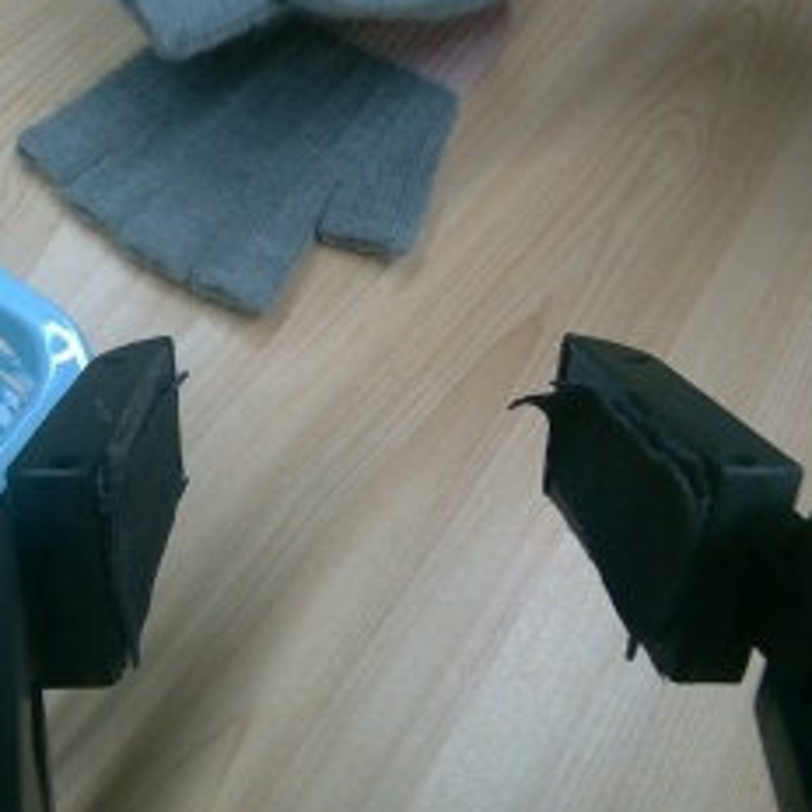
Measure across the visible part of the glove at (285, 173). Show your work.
Real size ≈ 11.0 cm
Edges: (98, 82), (413, 235)
Size in pixels = √((413 − 98)² + (235 − 82)²) = 350 px
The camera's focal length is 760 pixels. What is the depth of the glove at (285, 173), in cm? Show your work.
Distance = focal length × real size ÷ size in pixels = 760 × 11.0 ÷ 350 = 23.9 cm
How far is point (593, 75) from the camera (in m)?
0.281
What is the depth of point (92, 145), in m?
0.227
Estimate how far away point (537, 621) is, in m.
0.196
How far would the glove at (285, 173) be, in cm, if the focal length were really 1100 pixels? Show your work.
Distance = focal length × real size ÷ size in pixels = 1100 × 11.0 ÷ 350 = 34.6 cm
